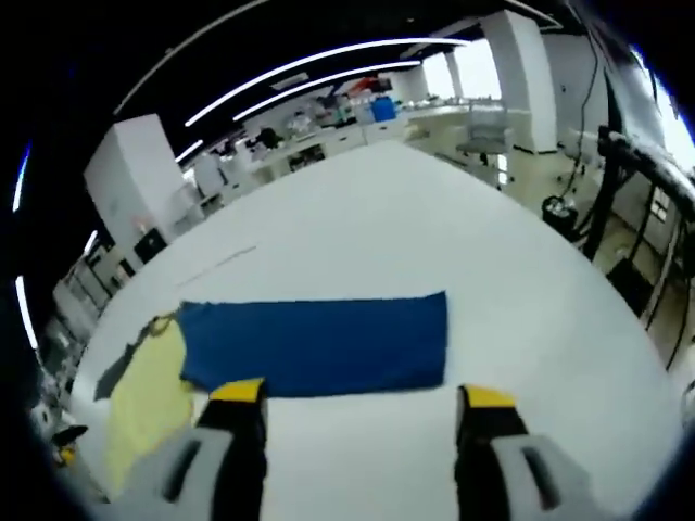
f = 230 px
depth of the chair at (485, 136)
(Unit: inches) 71.0 inches
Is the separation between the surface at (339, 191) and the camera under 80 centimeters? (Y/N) Y
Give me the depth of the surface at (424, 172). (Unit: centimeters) 45.8 centimeters
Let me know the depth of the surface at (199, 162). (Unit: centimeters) 173.9 centimeters
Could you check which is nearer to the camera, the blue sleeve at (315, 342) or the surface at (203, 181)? the blue sleeve at (315, 342)
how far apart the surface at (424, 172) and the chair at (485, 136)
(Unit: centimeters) 221.6 centimeters
